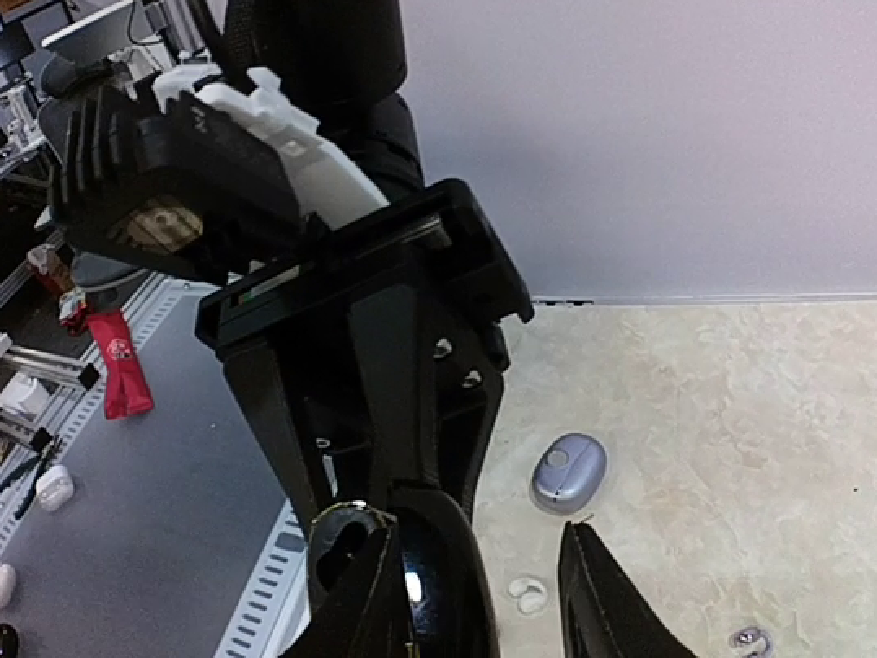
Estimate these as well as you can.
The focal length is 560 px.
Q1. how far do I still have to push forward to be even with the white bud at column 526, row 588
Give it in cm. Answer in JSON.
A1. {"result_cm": 14.5}

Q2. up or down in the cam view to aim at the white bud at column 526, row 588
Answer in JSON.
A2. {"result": "down"}

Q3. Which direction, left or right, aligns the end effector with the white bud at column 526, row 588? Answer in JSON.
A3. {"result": "right"}

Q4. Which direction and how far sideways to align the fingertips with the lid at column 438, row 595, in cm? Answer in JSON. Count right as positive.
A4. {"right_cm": -0.8}

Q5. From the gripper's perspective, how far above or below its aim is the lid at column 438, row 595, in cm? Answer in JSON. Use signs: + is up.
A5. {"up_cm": -1.0}

